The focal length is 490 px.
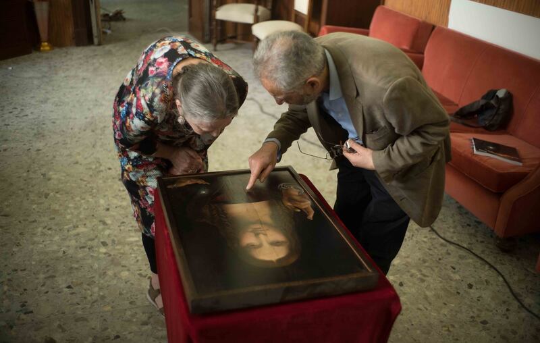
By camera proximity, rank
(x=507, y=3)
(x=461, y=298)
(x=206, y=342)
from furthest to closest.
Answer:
(x=507, y=3)
(x=461, y=298)
(x=206, y=342)

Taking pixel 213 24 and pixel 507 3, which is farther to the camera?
pixel 213 24

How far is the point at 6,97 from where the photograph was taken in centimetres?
412

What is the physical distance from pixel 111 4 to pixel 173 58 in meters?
7.45

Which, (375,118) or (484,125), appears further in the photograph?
(484,125)

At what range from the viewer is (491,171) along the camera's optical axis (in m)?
2.54

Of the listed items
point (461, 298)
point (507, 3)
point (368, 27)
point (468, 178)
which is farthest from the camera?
point (368, 27)

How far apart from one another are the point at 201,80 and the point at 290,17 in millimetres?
4904

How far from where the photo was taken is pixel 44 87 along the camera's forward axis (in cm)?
442

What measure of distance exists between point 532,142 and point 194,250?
7.99ft

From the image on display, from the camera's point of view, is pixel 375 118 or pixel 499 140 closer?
pixel 375 118

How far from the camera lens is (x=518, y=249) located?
2691 mm

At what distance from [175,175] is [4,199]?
5.45ft

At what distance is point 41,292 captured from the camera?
2.14m

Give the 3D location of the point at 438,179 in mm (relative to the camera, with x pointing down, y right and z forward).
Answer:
(29, 574, 1678)

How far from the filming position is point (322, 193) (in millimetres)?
3072

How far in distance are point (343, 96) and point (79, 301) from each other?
1438mm

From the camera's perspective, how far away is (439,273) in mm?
2463

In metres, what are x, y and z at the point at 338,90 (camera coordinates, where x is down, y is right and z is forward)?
(-0.25, 0.21, 1.49)

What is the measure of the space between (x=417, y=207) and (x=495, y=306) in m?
0.98

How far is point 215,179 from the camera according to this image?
5.26ft

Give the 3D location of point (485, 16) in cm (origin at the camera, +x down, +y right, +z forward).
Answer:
(-110, 153, 348)

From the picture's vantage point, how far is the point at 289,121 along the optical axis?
5.94ft
